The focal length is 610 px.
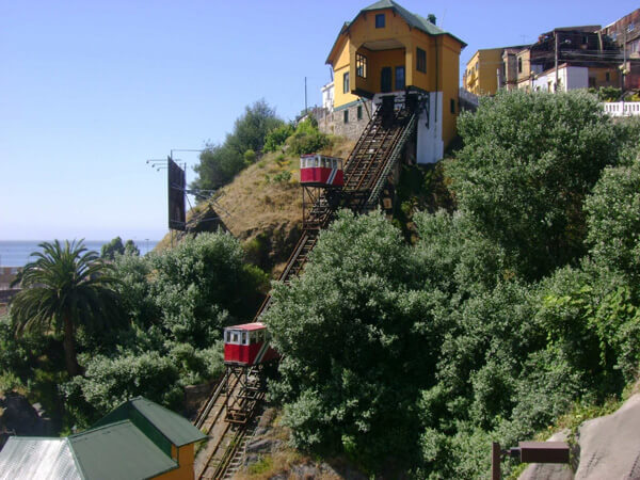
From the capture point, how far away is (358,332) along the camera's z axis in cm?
2572

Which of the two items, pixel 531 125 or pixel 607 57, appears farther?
pixel 607 57

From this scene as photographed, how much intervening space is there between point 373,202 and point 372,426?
51.9ft

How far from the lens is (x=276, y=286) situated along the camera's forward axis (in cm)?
2689

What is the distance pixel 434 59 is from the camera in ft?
143

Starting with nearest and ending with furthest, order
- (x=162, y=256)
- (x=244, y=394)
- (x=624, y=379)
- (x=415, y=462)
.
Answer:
(x=624, y=379) < (x=415, y=462) < (x=244, y=394) < (x=162, y=256)

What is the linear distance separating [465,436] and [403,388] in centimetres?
338

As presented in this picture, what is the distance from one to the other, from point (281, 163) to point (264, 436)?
2628 cm

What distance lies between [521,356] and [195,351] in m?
16.8

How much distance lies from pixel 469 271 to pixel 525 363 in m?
5.20

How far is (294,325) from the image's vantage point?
25.3 m

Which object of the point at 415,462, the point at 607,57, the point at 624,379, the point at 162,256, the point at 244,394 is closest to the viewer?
the point at 624,379

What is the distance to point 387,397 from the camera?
24438 millimetres

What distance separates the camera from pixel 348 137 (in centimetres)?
4728

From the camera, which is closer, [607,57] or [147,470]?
[147,470]

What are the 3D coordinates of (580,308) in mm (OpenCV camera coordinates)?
(8722, 2301, 20297)

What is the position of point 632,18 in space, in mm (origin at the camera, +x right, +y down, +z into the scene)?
(31197, -22131, 60688)

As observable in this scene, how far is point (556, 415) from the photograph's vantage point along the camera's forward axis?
19656 mm

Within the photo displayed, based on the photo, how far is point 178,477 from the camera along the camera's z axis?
66.6 ft

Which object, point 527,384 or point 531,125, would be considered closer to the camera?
point 527,384

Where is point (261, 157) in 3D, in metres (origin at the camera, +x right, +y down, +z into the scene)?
(-5.10, -7.26, 53.28)

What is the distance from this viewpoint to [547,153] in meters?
24.4

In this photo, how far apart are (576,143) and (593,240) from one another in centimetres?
487
